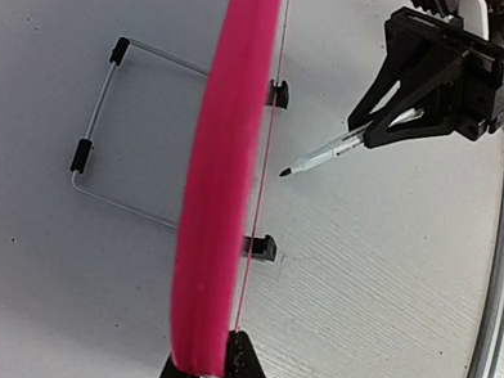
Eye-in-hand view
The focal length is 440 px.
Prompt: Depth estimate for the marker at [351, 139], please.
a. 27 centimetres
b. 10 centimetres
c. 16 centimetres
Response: a. 27 centimetres

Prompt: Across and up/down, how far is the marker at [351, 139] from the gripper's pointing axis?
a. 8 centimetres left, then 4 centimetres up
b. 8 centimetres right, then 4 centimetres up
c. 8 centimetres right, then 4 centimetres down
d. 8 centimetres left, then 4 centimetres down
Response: c. 8 centimetres right, then 4 centimetres down

